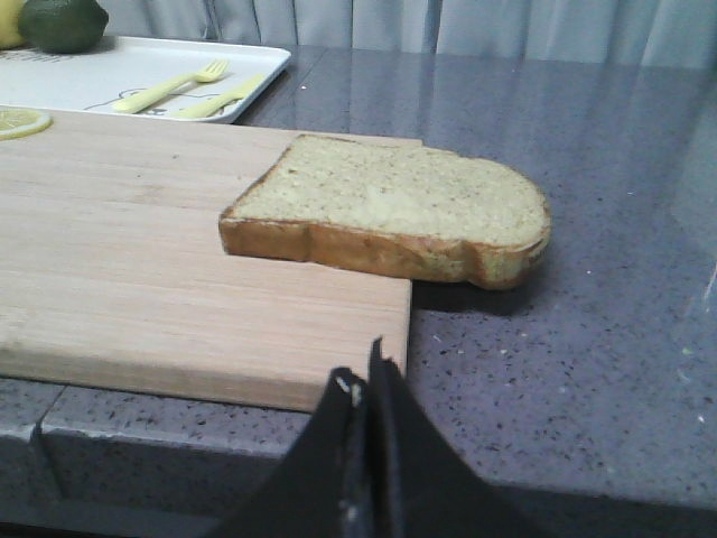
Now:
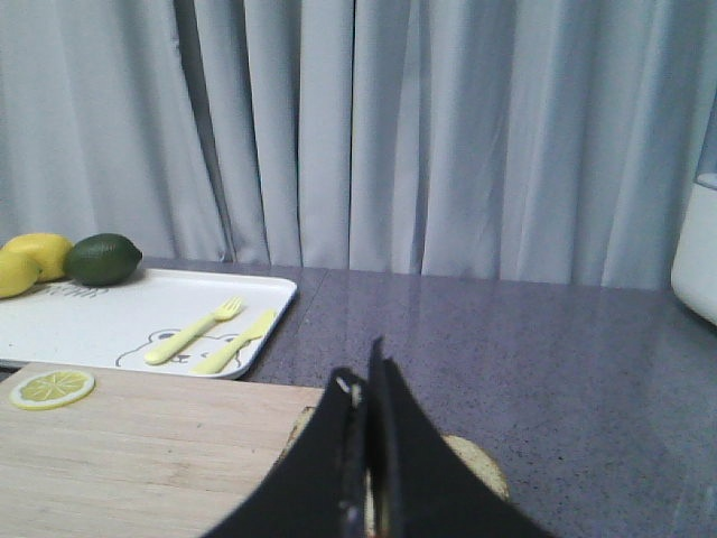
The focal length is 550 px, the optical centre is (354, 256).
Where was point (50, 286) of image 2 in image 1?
[7, 53]
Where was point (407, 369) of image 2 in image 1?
[419, 127]
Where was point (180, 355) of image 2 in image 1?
[156, 109]
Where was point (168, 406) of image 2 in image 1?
[138, 141]
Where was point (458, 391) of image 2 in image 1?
[479, 145]
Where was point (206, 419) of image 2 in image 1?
[183, 152]
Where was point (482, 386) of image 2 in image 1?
[506, 141]
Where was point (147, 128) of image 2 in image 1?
out of view
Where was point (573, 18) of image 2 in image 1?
out of view
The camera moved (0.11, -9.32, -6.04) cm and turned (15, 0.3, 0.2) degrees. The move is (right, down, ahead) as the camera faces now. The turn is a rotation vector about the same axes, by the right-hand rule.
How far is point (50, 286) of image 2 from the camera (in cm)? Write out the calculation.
In image 1: (7, 53)
Lens distortion: small
Corrected for the turn = (7, 53) rotated by (-15, -0.3, -0.2) degrees = (23, 206)
Disparity in y = 206 - 286 = -80 px
Pixels from centre = 206 - 256 = -50 px
Depth = (focal length * move down - pixels from centre * move ahead) / disparity = (550 * (-9.32) - (-50) * (-6.04)) / (-80) = (-5126 - 302) / (-80) = -5428 / (-80) = 67.8 cm
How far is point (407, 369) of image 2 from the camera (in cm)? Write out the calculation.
In image 1: (419, 127)
Lens distortion: small
Corrected for the turn = (419, 127) rotated by (-15, -0.3, -0.2) degrees = (414, 273)
Disparity in y = 273 - 369 = -96 px
Pixels from centre = 273 - 256 = 17 px
Depth = (focal length * move down - pixels from centre * move ahead) / disparity = (550 * (-9.32) - 17 * (-6.04)) / (-96) = (-5126 - (-102.68)) / (-96) = -5023.32 / (-96) = 52.3 cm
